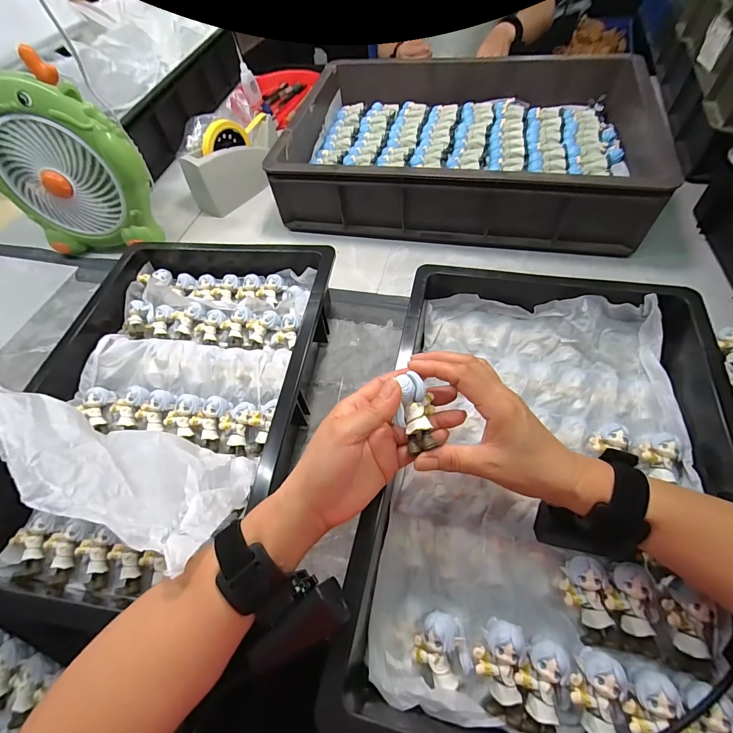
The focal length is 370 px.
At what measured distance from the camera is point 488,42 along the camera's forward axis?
750mm

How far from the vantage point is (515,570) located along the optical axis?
1.053ft

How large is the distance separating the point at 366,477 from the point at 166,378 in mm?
288

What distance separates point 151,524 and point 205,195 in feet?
1.851

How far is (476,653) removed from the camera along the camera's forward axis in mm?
279

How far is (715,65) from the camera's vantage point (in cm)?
49.8

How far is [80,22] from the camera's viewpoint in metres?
0.810

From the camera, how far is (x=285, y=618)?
0.811 ft

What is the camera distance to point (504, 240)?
1.850ft

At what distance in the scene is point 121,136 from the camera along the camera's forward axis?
0.503 meters

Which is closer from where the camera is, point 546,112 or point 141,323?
point 141,323

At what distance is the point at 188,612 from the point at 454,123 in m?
0.767

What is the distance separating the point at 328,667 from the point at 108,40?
121.3 cm

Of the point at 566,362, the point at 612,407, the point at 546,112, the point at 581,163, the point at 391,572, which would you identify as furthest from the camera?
the point at 546,112

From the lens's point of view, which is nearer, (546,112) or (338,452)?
(338,452)

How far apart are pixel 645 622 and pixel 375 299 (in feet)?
1.444

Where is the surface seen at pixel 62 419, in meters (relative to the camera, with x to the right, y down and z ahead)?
(-0.271, 0.048, 0.331)

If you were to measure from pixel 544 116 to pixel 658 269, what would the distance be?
337mm

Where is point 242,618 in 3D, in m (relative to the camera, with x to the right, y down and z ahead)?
(-0.079, 0.161, 0.237)

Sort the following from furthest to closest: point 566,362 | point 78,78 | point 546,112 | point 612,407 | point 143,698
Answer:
point 78,78, point 546,112, point 566,362, point 612,407, point 143,698

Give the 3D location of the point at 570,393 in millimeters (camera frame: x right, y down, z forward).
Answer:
(222, 30, 405)

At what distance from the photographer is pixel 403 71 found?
69.0 cm

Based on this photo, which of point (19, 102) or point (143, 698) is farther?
point (19, 102)
